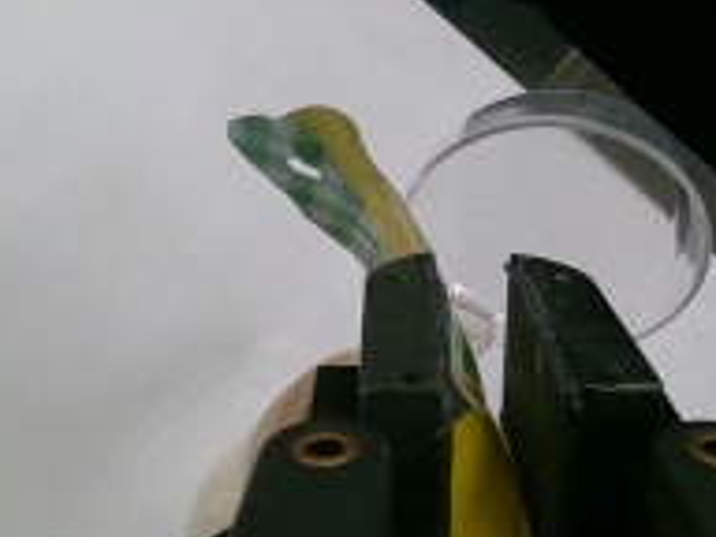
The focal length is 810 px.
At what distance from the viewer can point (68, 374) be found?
0.293 m

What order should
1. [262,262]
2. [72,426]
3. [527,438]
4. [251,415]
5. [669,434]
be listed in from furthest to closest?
[262,262], [251,415], [72,426], [527,438], [669,434]

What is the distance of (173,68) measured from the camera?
37.3 centimetres

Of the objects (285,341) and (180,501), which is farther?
(285,341)

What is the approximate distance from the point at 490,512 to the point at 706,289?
1.296 ft

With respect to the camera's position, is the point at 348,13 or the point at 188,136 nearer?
the point at 188,136

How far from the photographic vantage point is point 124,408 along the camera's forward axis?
0.294m

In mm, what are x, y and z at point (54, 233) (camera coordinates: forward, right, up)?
(315, -116, 13)

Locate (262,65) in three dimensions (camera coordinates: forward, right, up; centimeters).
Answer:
(39.4, -4.5, 9.6)

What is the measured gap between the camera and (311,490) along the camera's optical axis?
68 mm

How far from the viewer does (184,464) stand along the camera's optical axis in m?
0.293

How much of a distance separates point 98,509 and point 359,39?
0.267 metres

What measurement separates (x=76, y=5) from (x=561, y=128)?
26.3cm

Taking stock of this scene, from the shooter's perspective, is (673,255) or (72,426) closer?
(673,255)

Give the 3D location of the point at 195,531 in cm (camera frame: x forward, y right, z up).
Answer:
(28.4, -5.7, -9.3)

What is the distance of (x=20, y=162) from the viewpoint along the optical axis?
12.74 inches

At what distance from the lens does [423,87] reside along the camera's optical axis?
42.9 centimetres

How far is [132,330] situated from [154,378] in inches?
0.82

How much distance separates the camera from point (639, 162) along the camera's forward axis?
187mm

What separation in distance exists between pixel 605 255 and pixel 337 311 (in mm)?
156

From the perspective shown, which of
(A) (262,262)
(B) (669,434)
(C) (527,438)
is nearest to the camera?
(B) (669,434)

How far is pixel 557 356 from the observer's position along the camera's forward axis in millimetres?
85

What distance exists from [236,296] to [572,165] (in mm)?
175
